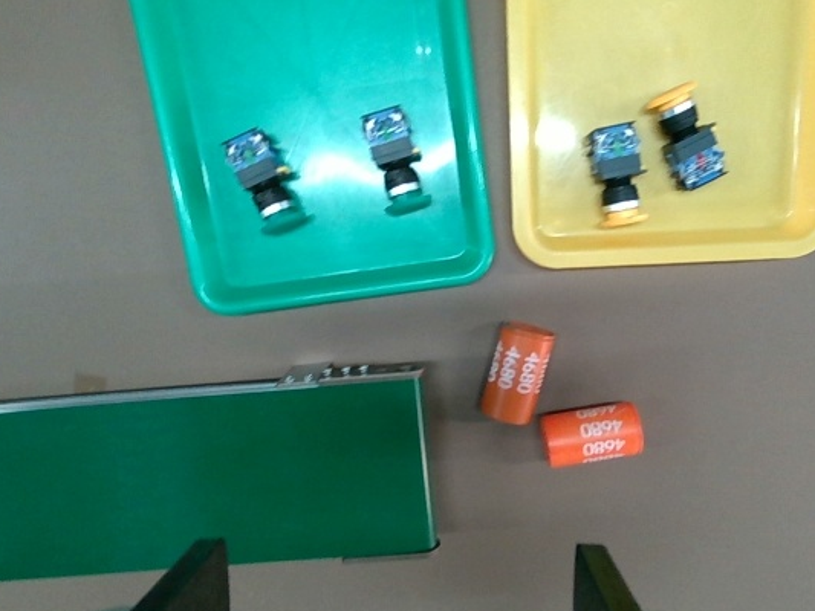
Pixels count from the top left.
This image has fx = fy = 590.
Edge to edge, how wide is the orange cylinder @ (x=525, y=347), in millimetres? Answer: That'd be about 44 mm.
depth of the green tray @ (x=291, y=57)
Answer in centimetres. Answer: Maybe 47.8 cm.
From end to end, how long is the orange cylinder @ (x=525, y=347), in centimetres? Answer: Approximately 8.6 cm.
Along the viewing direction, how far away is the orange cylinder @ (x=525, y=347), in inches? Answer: Approximately 19.5 in.
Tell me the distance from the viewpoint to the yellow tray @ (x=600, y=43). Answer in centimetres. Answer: It's about 47.3 cm away.
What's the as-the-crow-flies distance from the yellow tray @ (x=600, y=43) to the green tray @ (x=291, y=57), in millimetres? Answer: Straight line: 250 mm.
